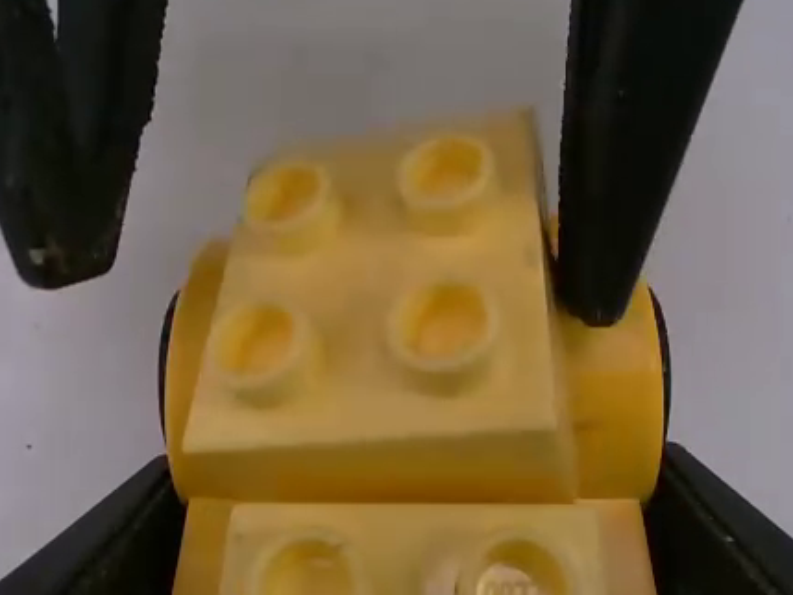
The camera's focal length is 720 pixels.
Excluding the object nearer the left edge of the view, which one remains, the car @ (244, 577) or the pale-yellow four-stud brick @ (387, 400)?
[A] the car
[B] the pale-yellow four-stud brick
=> B
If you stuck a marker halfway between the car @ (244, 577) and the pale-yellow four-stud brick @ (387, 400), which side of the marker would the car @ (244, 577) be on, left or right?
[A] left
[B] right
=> A
